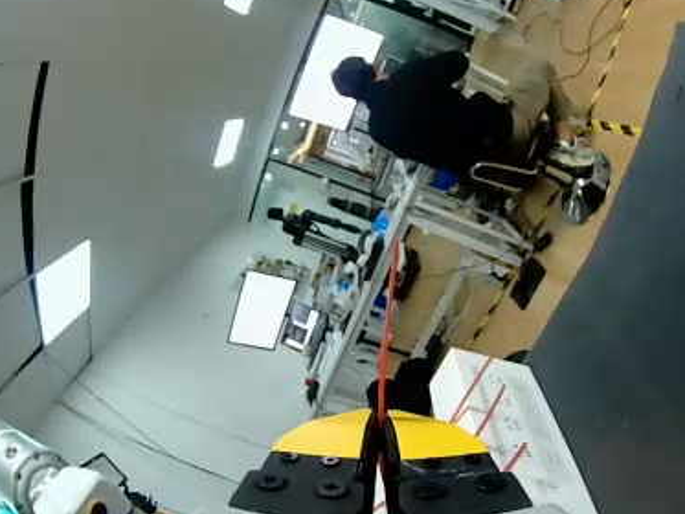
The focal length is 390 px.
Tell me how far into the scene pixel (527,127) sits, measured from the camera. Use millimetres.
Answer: 1320 millimetres
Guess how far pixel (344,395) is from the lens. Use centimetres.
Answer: 287.1 centimetres
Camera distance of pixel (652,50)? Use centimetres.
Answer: 112.8 centimetres
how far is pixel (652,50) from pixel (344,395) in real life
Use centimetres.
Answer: 298.8 centimetres
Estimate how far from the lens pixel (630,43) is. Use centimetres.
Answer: 129.9 centimetres
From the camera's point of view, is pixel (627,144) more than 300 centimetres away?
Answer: no
